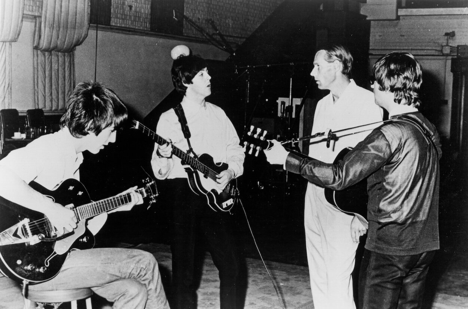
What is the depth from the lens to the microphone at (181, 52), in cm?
510.2
